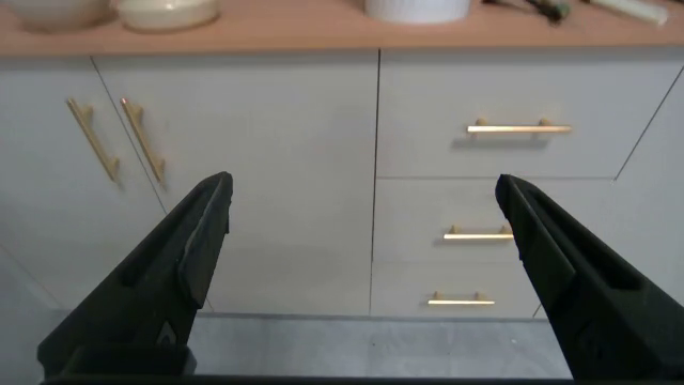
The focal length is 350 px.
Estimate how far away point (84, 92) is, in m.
0.454
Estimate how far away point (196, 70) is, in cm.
43.1
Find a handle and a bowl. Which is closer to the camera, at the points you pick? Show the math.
Handle: pixel (131, 108), depth: about 46.7 cm
Bowl: pixel (169, 20), depth: about 40.7 cm
Compare the depths: 40.7 < 46.7
Closer to the camera: bowl
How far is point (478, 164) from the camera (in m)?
0.514
